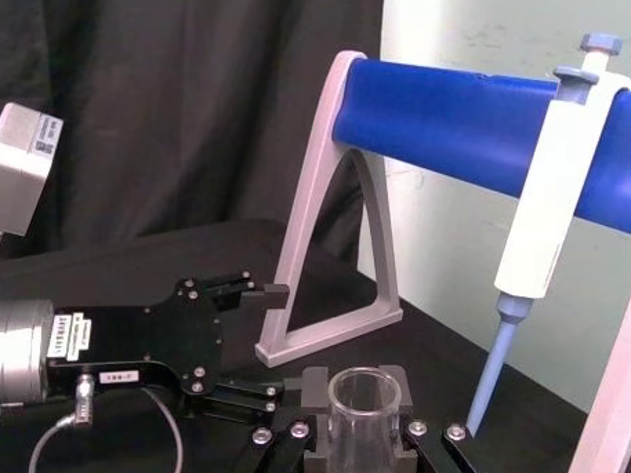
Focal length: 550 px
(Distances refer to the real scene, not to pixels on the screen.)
Input: Kindly provide the distance between the point at x=256, y=59 and the point at x=367, y=35.
Output: 188 mm
Input: Find the depth of the point at x=256, y=42.
Output: 764 mm
Input: How much distance separates the camera from the point at x=367, y=35?
Output: 835 mm
Input: Is the point at x=256, y=59 nearer to the camera than the point at x=243, y=346, or the other way round?
Output: the point at x=243, y=346
Input: Give me the direct distance from the point at x=256, y=42 to the point at x=243, y=346.
Output: 446 mm
